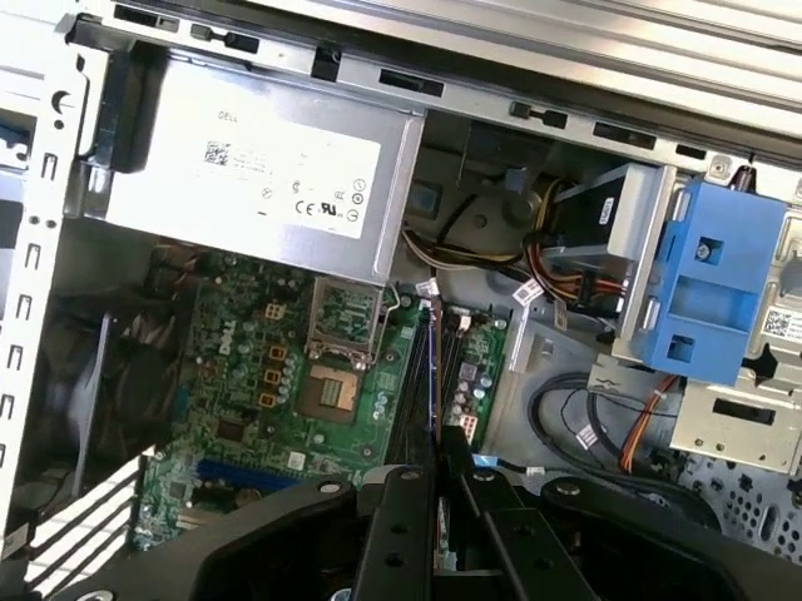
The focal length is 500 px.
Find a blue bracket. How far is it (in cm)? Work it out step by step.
Position in the image: (714, 253)
Edge pixels: (681, 375), (733, 190)
Span in pixels = sqrt((733 - 681)^2 + (375 - 190)^2) = 192 px
Actual span: about 8.1 cm
Distance = focal length * actual span / span in pixels = 500 * 8.1 / 192 = 21.1 cm
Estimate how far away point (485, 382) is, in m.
0.361
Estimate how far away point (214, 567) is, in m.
0.083
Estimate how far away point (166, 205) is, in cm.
21.8
